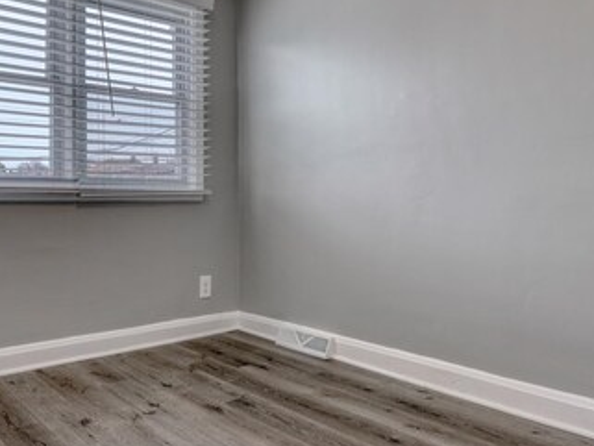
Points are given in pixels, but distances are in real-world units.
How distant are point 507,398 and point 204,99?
2.16 meters

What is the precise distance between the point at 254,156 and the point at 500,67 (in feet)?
4.79

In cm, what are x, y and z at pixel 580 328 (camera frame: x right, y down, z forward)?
(101, 38, 223)

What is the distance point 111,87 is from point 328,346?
179cm

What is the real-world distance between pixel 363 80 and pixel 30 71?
5.43 feet

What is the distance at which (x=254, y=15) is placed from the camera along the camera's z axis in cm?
327

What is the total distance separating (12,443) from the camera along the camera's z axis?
172 cm

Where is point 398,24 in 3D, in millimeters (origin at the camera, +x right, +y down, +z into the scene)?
(461, -950, 2653)

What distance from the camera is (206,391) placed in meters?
2.35

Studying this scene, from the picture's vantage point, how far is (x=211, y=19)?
3197mm

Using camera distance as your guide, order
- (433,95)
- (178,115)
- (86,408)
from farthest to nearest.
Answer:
(178,115)
(433,95)
(86,408)

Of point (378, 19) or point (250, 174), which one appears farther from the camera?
point (250, 174)

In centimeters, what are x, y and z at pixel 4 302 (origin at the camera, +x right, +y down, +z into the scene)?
(-139, 38, 233)

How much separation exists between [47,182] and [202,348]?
4.11ft

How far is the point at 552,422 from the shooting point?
2274 millimetres

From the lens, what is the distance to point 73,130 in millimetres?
2516

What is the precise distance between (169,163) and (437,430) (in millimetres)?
1882

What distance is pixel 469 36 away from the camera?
2442 mm

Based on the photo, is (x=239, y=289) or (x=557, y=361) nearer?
(x=557, y=361)

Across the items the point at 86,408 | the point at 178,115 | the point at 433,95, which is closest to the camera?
the point at 86,408

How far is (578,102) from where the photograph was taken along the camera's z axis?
2.20 metres

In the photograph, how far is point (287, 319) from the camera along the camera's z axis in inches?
125

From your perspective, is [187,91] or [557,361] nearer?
[557,361]
